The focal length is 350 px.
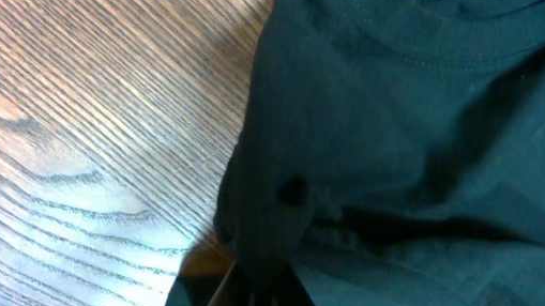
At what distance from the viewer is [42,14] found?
0.15 meters

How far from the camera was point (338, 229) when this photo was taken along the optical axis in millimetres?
189

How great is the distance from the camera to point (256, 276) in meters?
0.08

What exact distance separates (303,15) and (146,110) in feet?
0.28

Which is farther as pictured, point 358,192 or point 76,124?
point 358,192

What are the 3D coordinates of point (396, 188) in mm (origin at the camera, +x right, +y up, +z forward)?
(65, -19, 185)

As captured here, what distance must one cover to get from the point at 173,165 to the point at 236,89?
47 mm

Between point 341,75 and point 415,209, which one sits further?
point 415,209

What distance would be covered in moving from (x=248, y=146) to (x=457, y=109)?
10.6 centimetres

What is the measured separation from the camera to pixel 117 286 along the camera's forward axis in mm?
177

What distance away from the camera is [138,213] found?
0.17 m

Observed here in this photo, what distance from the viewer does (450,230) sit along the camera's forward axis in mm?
193

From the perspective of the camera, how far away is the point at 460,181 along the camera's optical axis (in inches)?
6.96

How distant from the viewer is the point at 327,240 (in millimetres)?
190

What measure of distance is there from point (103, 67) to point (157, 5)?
3.8cm

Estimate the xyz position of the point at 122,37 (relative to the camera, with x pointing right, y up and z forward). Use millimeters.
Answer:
(-68, 52, 154)

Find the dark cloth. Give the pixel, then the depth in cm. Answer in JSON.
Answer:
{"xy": [424, 143], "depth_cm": 17.7}

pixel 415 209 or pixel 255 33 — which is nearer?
pixel 255 33
